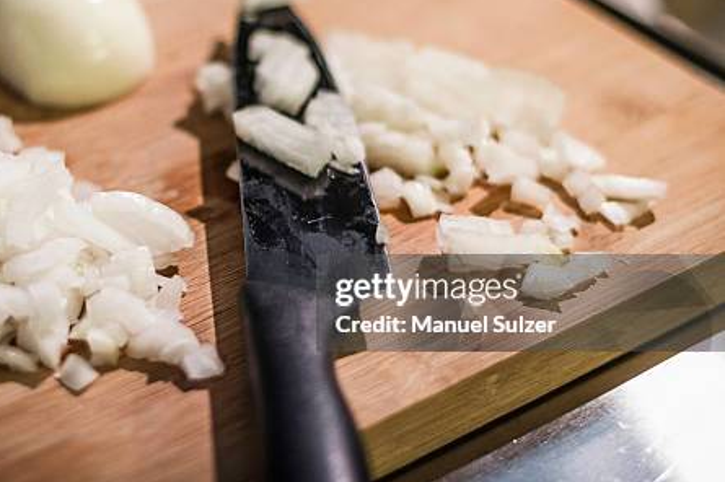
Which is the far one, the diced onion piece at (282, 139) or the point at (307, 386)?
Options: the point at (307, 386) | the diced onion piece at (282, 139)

the diced onion piece at (282, 139)

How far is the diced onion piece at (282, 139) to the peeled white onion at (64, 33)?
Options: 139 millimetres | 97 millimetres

97 millimetres

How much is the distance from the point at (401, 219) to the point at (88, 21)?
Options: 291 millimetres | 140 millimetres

140 millimetres

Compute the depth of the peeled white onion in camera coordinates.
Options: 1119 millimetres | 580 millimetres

580 millimetres

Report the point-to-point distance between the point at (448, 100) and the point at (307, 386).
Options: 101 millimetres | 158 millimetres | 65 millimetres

158 millimetres

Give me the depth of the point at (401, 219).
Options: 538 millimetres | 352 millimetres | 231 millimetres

538 millimetres

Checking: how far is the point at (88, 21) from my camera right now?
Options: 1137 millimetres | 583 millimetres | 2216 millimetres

583 millimetres

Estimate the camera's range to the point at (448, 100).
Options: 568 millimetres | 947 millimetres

568 millimetres

